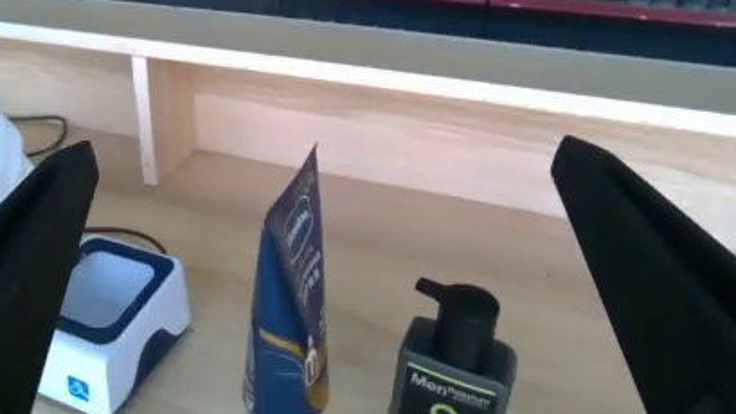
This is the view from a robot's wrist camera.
the spot at pixel [556, 353] further from lens than the spot at pixel [186, 375]
Write 1 for yes and 0 for no. 1
the spot at pixel [684, 139] further from lens than the spot at pixel [119, 348]
Write 1 for yes and 0 for no. 1
the spot at pixel [366, 404] further from lens than the spot at pixel [677, 51]
Write 1 for yes and 0 for no. 0
Tell me the distance from the viewpoint to the spot at pixel [101, 38]. In m, please. 0.607 m
